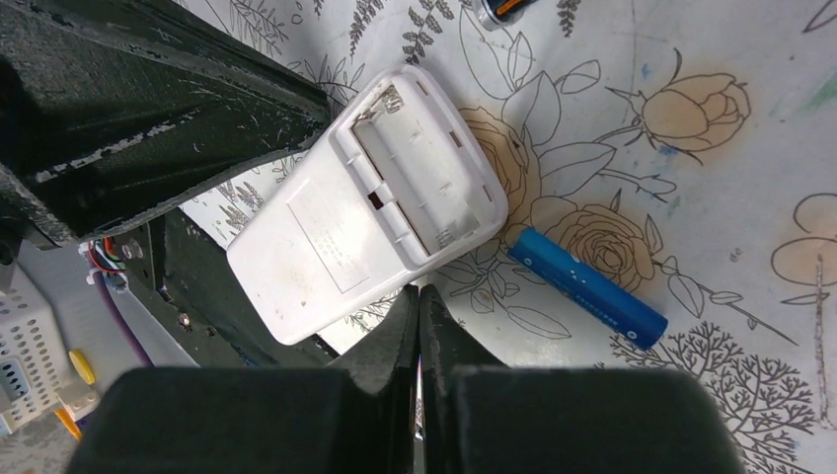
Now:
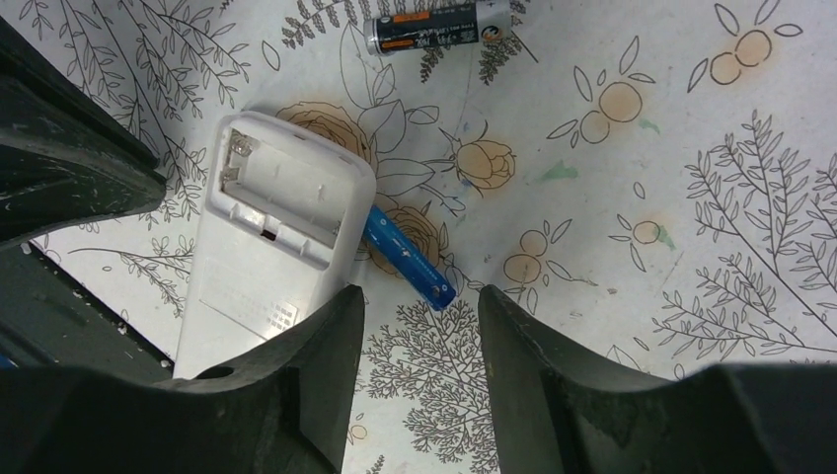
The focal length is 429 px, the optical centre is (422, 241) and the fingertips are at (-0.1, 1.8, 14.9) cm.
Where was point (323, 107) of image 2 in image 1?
[461, 114]
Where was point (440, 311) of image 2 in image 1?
[675, 341]
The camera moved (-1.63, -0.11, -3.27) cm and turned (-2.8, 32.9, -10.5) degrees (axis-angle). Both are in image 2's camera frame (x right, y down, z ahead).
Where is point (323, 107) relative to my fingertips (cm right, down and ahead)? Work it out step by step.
Match in image 1: (461, 114)
Lens distortion: small
With the camera's turn undone = (461, 114) rotated by (2.8, -32.9, 10.5) degrees = (226, 61)
Parallax in x = 226 - 323 = -97 px
Pixels from centre = 226 - 422 = -196 px
Depth = (focal length × move right - pixels from centre × move ahead) / parallax = (429 × (-1.63) - (-196) × (-3.27)) / (-97) = (-699.27 - 640.92) / (-97) = -1340.19 / (-97) = 13.8 cm
Right of the camera = (x - centre x) × depth / focal length = (323 - 422) × 13.8 / 429 = -3.2 cm
Down from the camera = (y - centre y) × depth / focal length = (107 - 241) × 13.8 / 429 = -4.3 cm
From the fingertips = (right, down, depth) - fingertips = (-3.2, -4.3, 13.8) - (-0.1, 1.8, 14.9) = (-3.1, -6.1, -1.1) cm
Is that point where the fingertips would close? no
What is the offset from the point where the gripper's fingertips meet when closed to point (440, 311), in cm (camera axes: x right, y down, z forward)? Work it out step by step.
Match in image 1: (675, 341)
Lens distortion: small
With the camera's turn undone = (675, 341) rotated by (2.8, -32.9, 10.5) degrees = (388, 325)
Parallax in x = 388 - 440 = -52 px
Pixels from centre = 388 - 422 = -34 px
Depth = (focal length × move right - pixels from centre × move ahead) / parallax = (429 × (-1.63) - (-34) × (-3.27)) / (-52) = (-699.27 - 111.18) / (-52) = -810.45 / (-52) = 15.6 cm
Right of the camera = (x - centre x) × depth / focal length = (440 - 422) × 15.6 / 429 = 0.7 cm
Down from the camera = (y - centre y) × depth / focal length = (311 - 241) × 15.6 / 429 = 2.5 cm
From the fingertips = (right, down, depth) - fingertips = (0.7, 2.5, 15.6) - (-0.1, 1.8, 14.9) = (0.8, 0.7, 0.7) cm
Is that point where the fingertips would close? yes
